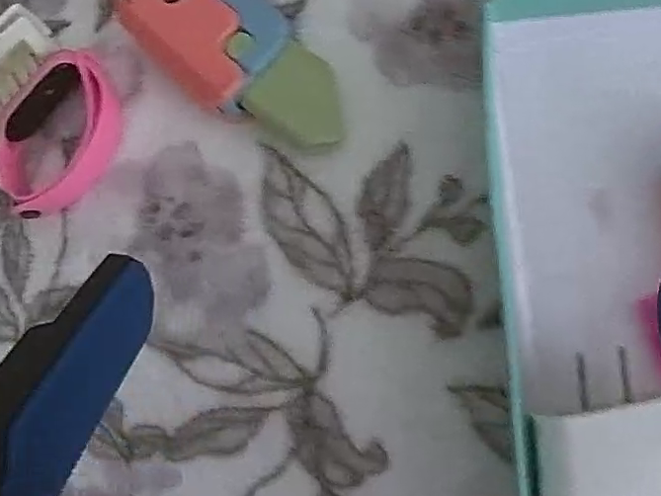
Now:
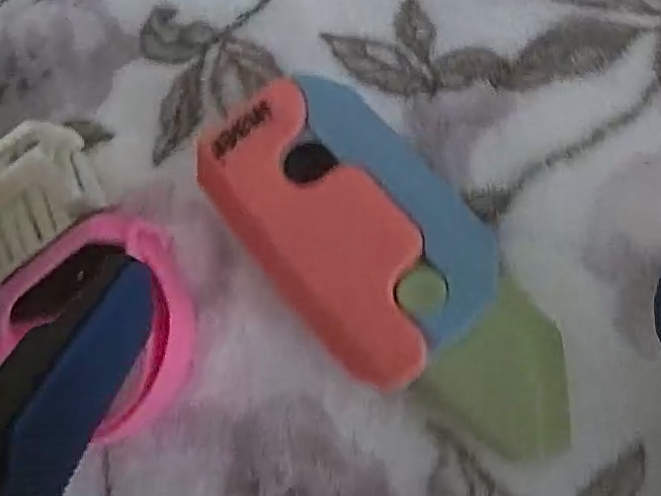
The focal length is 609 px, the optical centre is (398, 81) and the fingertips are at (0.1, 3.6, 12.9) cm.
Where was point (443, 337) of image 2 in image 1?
[253, 66]
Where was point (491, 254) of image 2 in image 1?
[280, 21]
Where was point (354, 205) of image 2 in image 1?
[201, 7]
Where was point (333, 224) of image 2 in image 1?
[189, 18]
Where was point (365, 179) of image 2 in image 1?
out of view
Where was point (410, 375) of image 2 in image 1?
[233, 88]
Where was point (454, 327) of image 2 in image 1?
[260, 58]
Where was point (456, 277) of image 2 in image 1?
[259, 32]
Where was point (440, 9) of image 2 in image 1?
out of view
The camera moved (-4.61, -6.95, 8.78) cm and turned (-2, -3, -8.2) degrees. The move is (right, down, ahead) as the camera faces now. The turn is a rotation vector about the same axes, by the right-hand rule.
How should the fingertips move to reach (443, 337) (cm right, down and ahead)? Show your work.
Same point in image 1: (253, 66)
Lens distortion: noticeable, but triangulation still works here
Corrected for the turn = (253, 66) rotated by (2, 3, 8.2) degrees = (291, 27)
Disparity in y = 27 − 337 = -310 px
Pixels from centre = 27 − 81 = -54 px
Depth = (focal length × move down − pixels from centre × move ahead) ÷ disparity = (609 × (-6.95) − (-54) × 8.78) ÷ (-310) = (-4232.55 − (-474.12)) ÷ (-310) = -3758.43 ÷ (-310) = 12.1 cm
Right of the camera ≈ 0.9 cm
Down from the camera ≈ 5.4 cm
From the fingertips = (right, down, depth) − fingertips = (0.9, 5.4, 12.1) − (0.1, 3.6, 12.9) = (0.8, 1.8, -0.8) cm
Between the fingers? maybe
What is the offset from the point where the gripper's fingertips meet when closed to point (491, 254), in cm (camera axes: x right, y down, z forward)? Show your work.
Same point in image 1: (280, 21)
Lens distortion: small
Corrected for the turn = (280, 21) rotated by (2, 3, 8.2) degrees = (323, -14)
Disparity in y = -14 − 254 = -268 px
Pixels from centre = -14 − 81 = -95 px
Depth = (focal length × move down − pixels from centre × move ahead) ÷ disparity = (609 × (-6.95) − (-95) × 8.78) ÷ (-268) = (-4232.55 − (-834.1)) ÷ (-268) = -3398.45 ÷ (-268) = 12.7 cm
Right of the camera = (x − centre x) × depth ÷ focal length = (491 − 398) × 12.7 ÷ 609 = 1.9 cm
Down from the camera = (y − centre y) × depth ÷ focal length = (254 − 81) × 12.7 ÷ 609 = 3.6 cm
From the fingertips = (right, down, depth) − fingertips = (1.9, 3.6, 12.7) − (0.1, 3.6, 12.9) = (1.8, 0.0, -0.2) cm
Between the fingers? yes
